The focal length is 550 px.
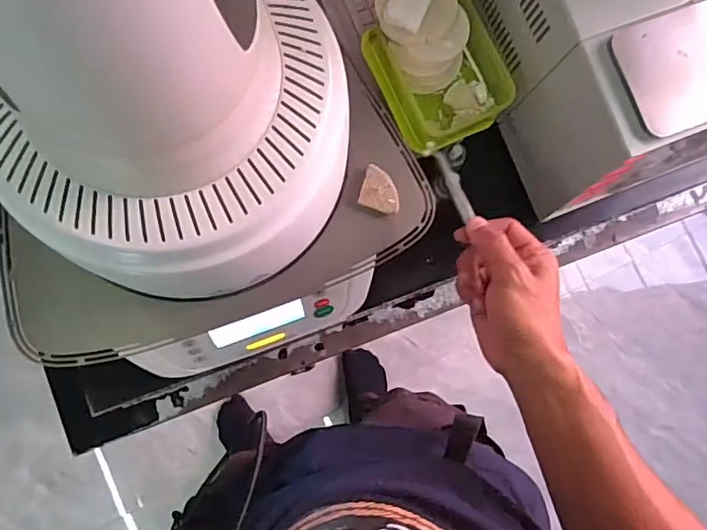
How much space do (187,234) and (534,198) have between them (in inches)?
17.17

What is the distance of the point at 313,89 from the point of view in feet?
1.18

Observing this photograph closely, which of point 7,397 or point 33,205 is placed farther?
point 7,397

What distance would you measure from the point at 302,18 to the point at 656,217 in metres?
0.54

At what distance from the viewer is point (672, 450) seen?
1422 millimetres

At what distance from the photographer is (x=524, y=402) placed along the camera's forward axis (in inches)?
16.81

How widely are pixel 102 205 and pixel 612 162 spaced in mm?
415

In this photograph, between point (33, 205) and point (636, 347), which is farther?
point (636, 347)

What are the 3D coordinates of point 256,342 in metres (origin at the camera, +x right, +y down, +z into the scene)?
(-0.101, 0.081, 0.574)

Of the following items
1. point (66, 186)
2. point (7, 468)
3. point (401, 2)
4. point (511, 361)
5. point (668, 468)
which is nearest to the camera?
point (66, 186)

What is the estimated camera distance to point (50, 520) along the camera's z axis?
1255 millimetres

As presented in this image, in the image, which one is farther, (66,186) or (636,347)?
(636,347)

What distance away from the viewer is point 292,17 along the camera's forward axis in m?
0.36

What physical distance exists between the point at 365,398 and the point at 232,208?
35.79 inches

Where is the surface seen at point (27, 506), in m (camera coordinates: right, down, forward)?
(-0.747, 0.553, 1.255)

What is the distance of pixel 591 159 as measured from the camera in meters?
0.51

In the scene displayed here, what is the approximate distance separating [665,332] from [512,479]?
3.922 ft

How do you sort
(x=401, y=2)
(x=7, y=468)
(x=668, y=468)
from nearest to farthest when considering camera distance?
(x=401, y=2)
(x=7, y=468)
(x=668, y=468)

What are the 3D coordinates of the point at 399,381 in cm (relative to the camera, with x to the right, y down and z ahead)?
(11.6, 29.8, 139.9)

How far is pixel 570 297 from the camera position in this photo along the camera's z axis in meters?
1.48

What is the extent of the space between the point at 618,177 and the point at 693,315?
3.549 ft

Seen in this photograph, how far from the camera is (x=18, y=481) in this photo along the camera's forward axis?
1.26 meters

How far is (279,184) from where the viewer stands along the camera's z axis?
1.162 ft
